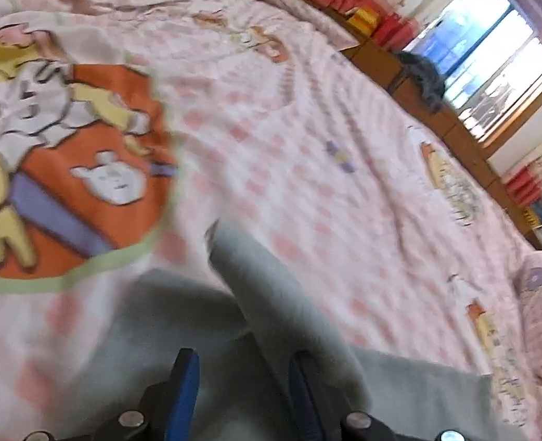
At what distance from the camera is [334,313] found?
205 millimetres

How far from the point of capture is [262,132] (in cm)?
33.5

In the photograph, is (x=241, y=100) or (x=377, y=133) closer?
(x=241, y=100)

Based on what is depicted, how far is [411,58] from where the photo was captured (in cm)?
196.4

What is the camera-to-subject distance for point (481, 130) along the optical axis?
254.2 cm

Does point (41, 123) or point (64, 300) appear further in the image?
point (41, 123)

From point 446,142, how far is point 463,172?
4.819 ft

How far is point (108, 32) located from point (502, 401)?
68.6 cm

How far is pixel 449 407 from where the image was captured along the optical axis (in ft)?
0.68

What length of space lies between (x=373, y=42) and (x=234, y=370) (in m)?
2.36

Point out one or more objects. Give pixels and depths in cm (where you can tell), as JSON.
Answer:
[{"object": "pink checked cartoon-print quilt", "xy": [307, 172], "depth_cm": 34.7}, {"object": "bright curtained window", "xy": [489, 62]}]

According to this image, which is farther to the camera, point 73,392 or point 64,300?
point 64,300

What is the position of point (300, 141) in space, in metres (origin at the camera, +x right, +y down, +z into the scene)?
(0.038, -0.100, 0.395)

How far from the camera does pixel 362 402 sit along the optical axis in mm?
126

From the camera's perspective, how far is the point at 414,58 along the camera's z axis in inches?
76.99

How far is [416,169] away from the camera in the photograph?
2.496 feet

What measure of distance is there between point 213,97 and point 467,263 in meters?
0.60

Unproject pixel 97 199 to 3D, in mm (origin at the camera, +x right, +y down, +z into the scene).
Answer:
(-88, -14, 146)
